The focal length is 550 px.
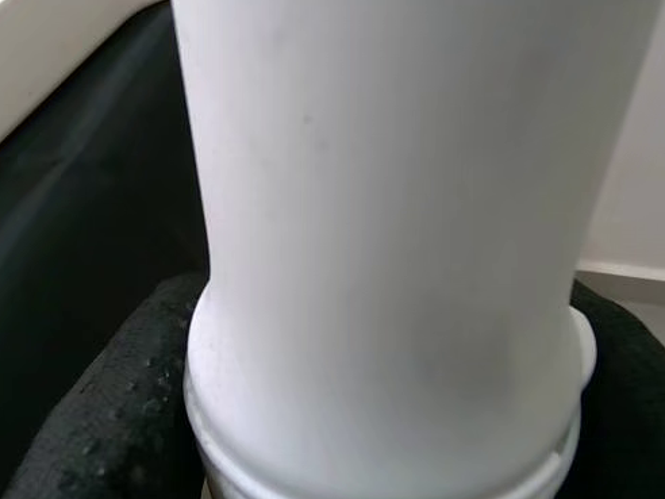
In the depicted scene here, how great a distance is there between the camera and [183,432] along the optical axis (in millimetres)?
64

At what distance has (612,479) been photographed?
62 millimetres

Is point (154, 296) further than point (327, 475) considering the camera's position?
Yes

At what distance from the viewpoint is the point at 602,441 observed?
0.210 ft

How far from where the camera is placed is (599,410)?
0.214 ft

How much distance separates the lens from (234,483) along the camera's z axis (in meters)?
0.061

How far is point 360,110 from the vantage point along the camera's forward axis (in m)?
0.051

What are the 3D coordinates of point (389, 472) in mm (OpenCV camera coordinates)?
(6, 23, 56)

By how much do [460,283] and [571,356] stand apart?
0.020 m

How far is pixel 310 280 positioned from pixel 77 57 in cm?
21.1

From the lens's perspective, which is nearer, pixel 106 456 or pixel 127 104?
pixel 106 456

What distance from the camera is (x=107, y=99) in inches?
8.09

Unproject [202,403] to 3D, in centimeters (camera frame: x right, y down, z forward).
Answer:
(-1.5, 1.8, 6.3)

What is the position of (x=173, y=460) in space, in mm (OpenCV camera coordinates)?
(-18, 23, 61)

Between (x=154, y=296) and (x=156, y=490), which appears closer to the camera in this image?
(x=156, y=490)

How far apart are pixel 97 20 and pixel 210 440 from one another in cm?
21.9

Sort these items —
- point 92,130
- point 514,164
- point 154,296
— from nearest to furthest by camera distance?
point 514,164 → point 154,296 → point 92,130

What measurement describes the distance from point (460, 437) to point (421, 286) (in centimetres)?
1.6

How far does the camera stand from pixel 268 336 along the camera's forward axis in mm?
58

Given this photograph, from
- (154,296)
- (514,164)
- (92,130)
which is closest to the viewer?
(514,164)

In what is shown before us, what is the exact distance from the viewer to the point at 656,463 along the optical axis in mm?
58

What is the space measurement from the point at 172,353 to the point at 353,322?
0.084ft

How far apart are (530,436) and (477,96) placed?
3.7 centimetres
